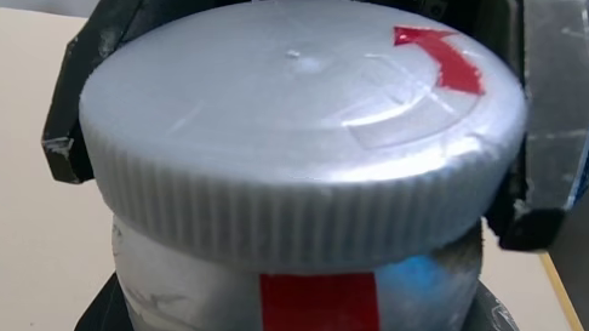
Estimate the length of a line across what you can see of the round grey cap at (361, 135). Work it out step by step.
Actual span ≈ 5.5 cm
Edges: (85, 135), (521, 135)
Apparent span = 521 - 85 = 436 px
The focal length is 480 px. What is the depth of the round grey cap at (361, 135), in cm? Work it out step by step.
Distance = focal length · actual span / apparent span = 480 · 5.5 / 436 = 6.1 cm
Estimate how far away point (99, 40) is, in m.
0.092
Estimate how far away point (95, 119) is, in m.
0.063
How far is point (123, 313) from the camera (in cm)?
8.8
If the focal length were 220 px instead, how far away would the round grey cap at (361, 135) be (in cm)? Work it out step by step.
Distance = focal length · actual span / apparent span = 220 · 5.5 / 436 = 2.8 cm
